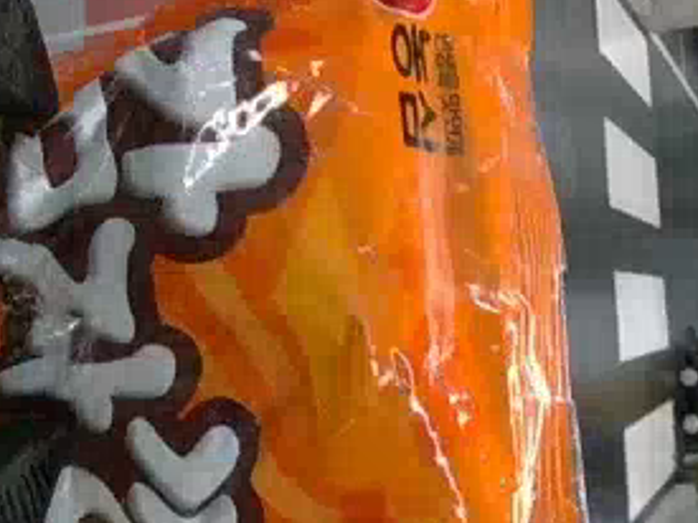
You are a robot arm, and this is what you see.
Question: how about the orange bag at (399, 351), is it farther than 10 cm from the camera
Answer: yes

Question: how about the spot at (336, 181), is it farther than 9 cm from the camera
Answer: yes

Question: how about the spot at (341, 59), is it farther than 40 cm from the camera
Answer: no

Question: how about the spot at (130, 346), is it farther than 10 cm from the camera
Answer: yes

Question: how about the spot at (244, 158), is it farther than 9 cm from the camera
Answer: yes

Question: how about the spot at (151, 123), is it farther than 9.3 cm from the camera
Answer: yes

